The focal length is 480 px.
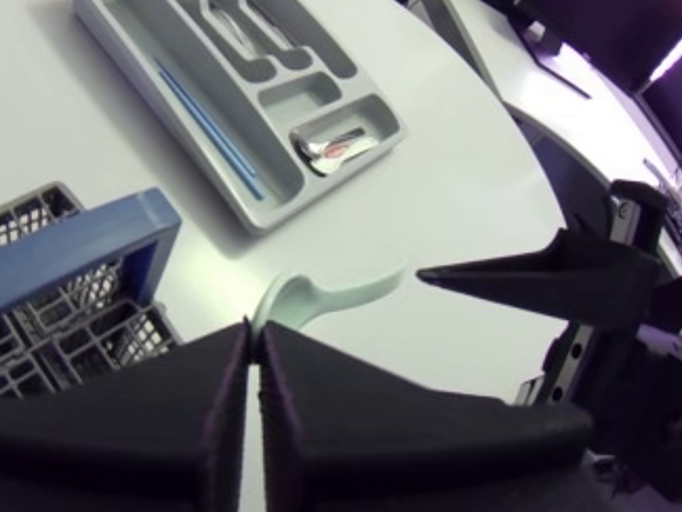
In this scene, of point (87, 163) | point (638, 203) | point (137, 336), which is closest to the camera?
point (638, 203)

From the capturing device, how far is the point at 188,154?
0.422 meters

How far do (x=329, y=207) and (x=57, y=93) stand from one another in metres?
0.295

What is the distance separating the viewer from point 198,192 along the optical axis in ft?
1.348

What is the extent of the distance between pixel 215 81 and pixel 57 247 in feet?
1.214

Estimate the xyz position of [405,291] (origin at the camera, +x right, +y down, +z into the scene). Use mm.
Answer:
(68, 38, 498)

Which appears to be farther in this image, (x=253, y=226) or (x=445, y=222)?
(x=445, y=222)

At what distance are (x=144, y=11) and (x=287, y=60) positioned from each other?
17.9cm

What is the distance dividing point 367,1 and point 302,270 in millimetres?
600

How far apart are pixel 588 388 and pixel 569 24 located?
1.244 metres

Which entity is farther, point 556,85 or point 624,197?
point 556,85

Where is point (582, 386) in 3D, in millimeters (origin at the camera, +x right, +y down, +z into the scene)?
(102, 55, 177)

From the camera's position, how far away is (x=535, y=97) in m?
1.031

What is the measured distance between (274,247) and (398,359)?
0.527 feet

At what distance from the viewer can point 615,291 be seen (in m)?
0.153

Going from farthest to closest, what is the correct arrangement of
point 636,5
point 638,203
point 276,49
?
point 636,5 → point 276,49 → point 638,203

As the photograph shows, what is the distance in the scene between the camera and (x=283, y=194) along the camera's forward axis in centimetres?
45.2

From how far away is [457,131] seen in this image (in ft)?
2.361

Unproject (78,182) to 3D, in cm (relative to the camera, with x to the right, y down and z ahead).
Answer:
(-21.6, -5.9, 34.9)

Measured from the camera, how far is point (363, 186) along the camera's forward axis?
0.535 metres

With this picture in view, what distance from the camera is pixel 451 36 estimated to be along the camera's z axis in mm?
1064

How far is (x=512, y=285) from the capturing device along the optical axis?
0.159 m

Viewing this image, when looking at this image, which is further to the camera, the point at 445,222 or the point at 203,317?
the point at 445,222
